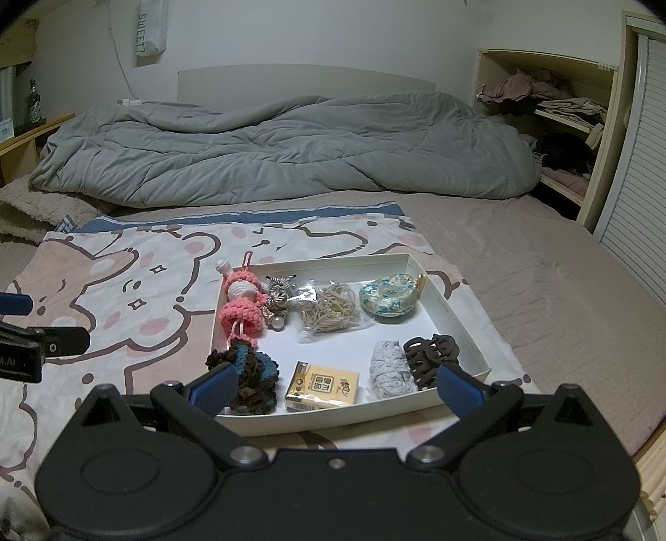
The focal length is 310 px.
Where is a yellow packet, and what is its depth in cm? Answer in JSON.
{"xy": [322, 387], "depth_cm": 32.5}
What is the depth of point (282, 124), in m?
0.987
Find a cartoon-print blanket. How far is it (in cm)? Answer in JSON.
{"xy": [137, 283], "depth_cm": 47.7}
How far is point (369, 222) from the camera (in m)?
0.688
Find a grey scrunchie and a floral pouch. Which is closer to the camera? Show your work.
Grey scrunchie: pixel (389, 368), depth ≈ 33.0 cm
Floral pouch: pixel (389, 298), depth ≈ 44.7 cm
Compare the depths: 33.0 < 44.7
Closer to the camera: grey scrunchie
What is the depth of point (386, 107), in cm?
103.4
